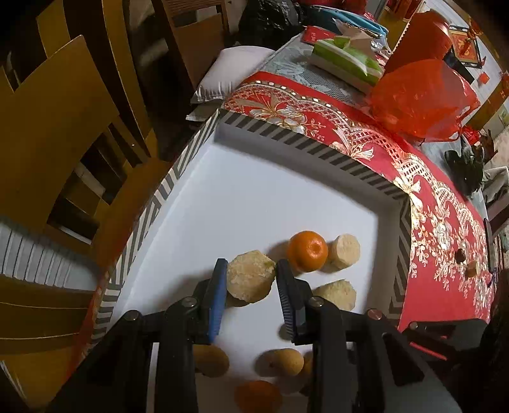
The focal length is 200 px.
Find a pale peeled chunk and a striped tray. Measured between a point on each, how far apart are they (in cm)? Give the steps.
Pale peeled chunk: at (250, 280), depth ≈ 11.1 cm
Striped tray: at (303, 144), depth ≈ 17.6 cm
Offset in the image plane ≈ 11.8 cm
Depth offset = 17.6 − 11.1 = 6.5 cm
Distance = √(offset in the image plane² + depth offset²) = √(11.8² + 6.5²) = 13.5 cm
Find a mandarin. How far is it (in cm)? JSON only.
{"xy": [307, 251], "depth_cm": 13.8}
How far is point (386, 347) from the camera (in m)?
0.048
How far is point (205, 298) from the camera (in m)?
0.081
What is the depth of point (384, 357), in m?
0.042
